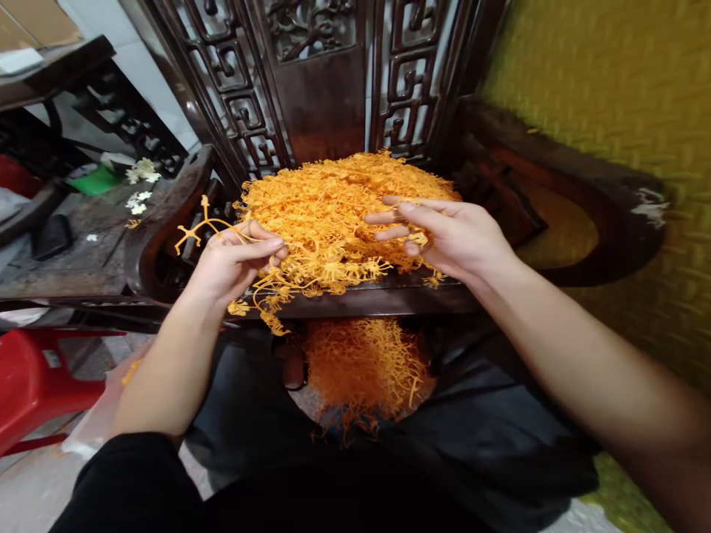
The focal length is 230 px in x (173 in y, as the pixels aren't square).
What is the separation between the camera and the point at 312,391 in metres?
0.685

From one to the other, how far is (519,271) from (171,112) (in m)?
0.832

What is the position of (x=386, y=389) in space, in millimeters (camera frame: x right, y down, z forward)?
(54, 313, 476)

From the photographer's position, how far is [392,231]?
0.260 m

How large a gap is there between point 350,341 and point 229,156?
66.2 centimetres

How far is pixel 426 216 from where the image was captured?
24.9cm

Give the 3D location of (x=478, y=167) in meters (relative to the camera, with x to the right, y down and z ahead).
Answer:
(0.228, -0.254, 0.520)

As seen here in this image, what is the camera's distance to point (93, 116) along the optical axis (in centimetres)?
28.5

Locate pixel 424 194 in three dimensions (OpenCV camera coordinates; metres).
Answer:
(0.124, -0.182, 0.487)

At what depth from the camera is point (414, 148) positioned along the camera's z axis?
1.990 ft

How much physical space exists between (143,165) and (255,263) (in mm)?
566

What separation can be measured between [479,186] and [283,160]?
444mm

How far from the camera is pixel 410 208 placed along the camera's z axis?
259mm

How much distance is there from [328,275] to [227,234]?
12.0 cm

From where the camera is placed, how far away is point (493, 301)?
10.55 inches

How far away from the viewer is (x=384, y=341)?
566 millimetres

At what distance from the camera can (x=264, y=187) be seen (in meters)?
0.455

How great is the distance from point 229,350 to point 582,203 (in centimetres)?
50.5
